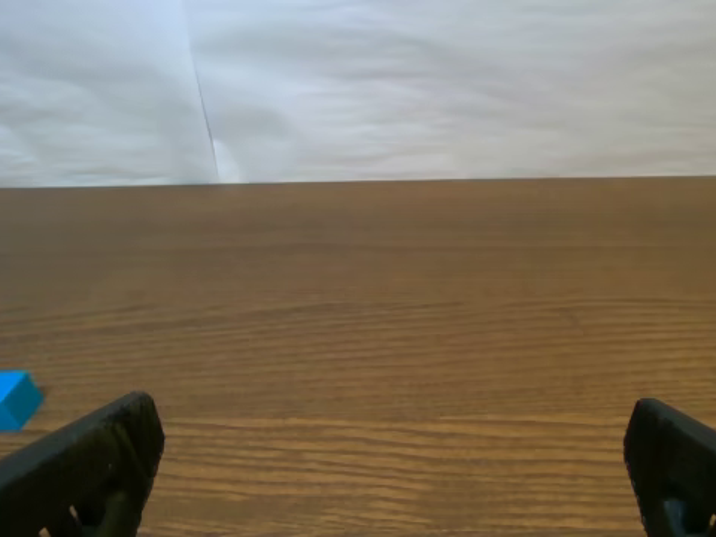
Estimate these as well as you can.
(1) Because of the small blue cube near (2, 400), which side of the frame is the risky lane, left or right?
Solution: left
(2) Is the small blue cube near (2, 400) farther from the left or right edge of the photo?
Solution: right
